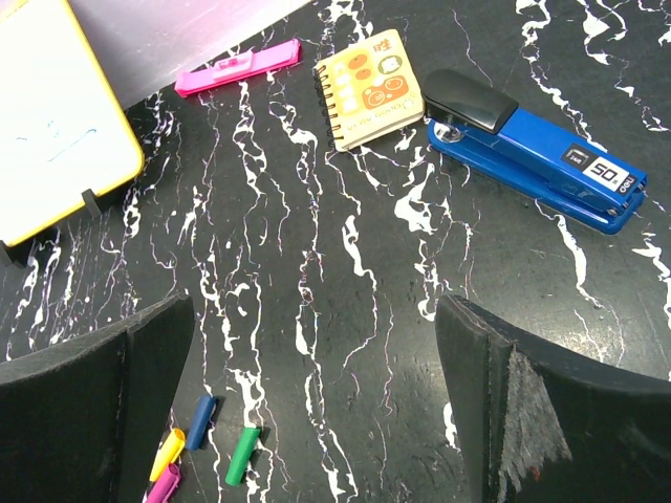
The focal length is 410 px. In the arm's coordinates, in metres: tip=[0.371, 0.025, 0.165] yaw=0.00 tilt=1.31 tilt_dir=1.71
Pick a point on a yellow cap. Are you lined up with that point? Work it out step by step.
Yellow cap: at (169, 453)
Going straight down, the gripper lands at: (420, 359)
Offset right in the picture ≈ -0.203 m
Offset up in the picture ≈ -0.059 m
Picture right, in the arm's axes = (cos(yaw), sin(yaw)) = (cos(0.00), sin(0.00)) = (1.000, 0.000)
Picture up, in the arm's axes = (-sin(yaw), cos(yaw)) = (0.000, 1.000)
Move = offset right * picture right + offset up * picture up = -0.203 * (1.000, 0.000) + (-0.059) * (0.000, 1.000) = (-0.203, -0.059) m
Target = tip + move = (0.371, 0.025) + (-0.203, -0.059) = (0.168, -0.034) m
Distance to move = sqrt((-0.203)^2 + (-0.059)^2) = 0.211 m
Lined up (within 0.02 m)? 0.211 >= 0.02, so no
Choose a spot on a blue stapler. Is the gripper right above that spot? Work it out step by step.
Blue stapler: at (478, 126)
Going straight down, the gripper lands at: (420, 359)
Offset right in the picture ≈ 0.063 m
Offset up in the picture ≈ 0.130 m
Picture right, in the arm's axes = (cos(yaw), sin(yaw)) = (cos(0.00), sin(0.00)) = (1.000, 0.000)
Picture up, in the arm's axes = (-sin(yaw), cos(yaw)) = (0.000, 1.000)
Move = offset right * picture right + offset up * picture up = 0.063 * (1.000, 0.000) + 0.130 * (0.000, 1.000) = (0.063, 0.130) m
Target = tip + move = (0.371, 0.025) + (0.063, 0.130) = (0.434, 0.155) m
Distance to move = sqrt(0.063^2 + 0.130^2) = 0.144 m
Lined up (within 0.02 m)? 0.144 >= 0.02, so no
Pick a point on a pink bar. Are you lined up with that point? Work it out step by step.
Pink bar: at (250, 63)
Going straight down, the gripper lands at: (420, 359)
Offset right in the picture ≈ -0.150 m
Offset up in the picture ≈ 0.319 m
Picture right, in the arm's axes = (cos(yaw), sin(yaw)) = (cos(0.00), sin(0.00)) = (1.000, 0.000)
Picture up, in the arm's axes = (-sin(yaw), cos(yaw)) = (0.000, 1.000)
Move = offset right * picture right + offset up * picture up = -0.150 * (1.000, 0.000) + 0.319 * (0.000, 1.000) = (-0.150, 0.319) m
Target = tip + move = (0.371, 0.025) + (-0.150, 0.319) = (0.221, 0.344) m
Distance to move = sqrt((-0.150)^2 + 0.319^2) = 0.353 m
Lined up (within 0.02 m)? 0.353 >= 0.02, so no
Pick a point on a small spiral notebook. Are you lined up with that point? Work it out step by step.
Small spiral notebook: at (367, 86)
Going straight down, the gripper lands at: (420, 359)
Offset right in the picture ≈ -0.021 m
Offset up in the picture ≈ 0.232 m
Picture right, in the arm's axes = (cos(yaw), sin(yaw)) = (cos(0.00), sin(0.00)) = (1.000, 0.000)
Picture up, in the arm's axes = (-sin(yaw), cos(yaw)) = (0.000, 1.000)
Move = offset right * picture right + offset up * picture up = -0.021 * (1.000, 0.000) + 0.232 * (0.000, 1.000) = (-0.021, 0.232) m
Target = tip + move = (0.371, 0.025) + (-0.021, 0.232) = (0.350, 0.257) m
Distance to move = sqrt((-0.021)^2 + 0.232^2) = 0.233 m
Lined up (within 0.02 m)? 0.233 >= 0.02, so no
